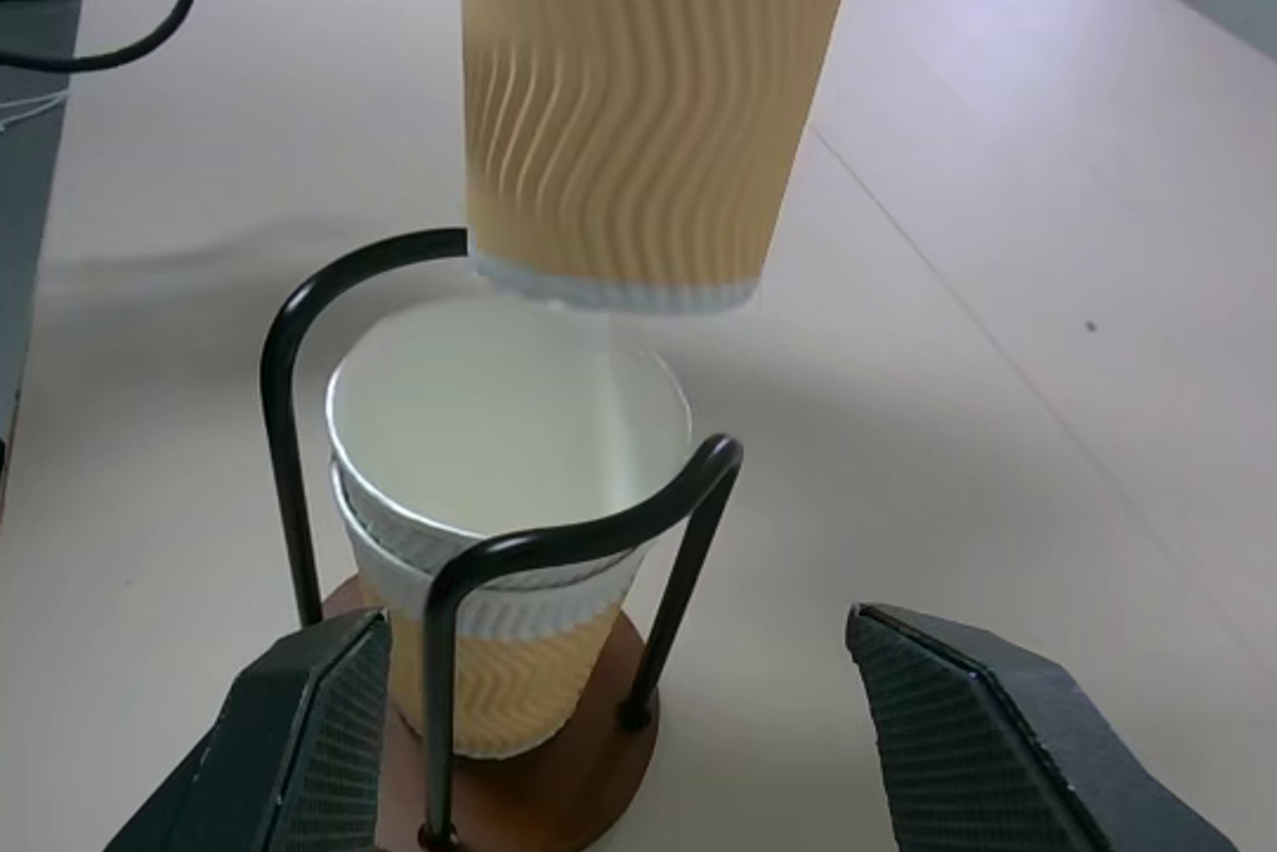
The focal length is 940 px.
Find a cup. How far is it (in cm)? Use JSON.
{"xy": [636, 102], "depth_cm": 13.7}
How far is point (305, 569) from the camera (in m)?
0.210
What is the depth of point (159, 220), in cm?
38.4
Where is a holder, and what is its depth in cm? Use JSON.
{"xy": [541, 805], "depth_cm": 23.8}
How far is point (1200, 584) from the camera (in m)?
0.323
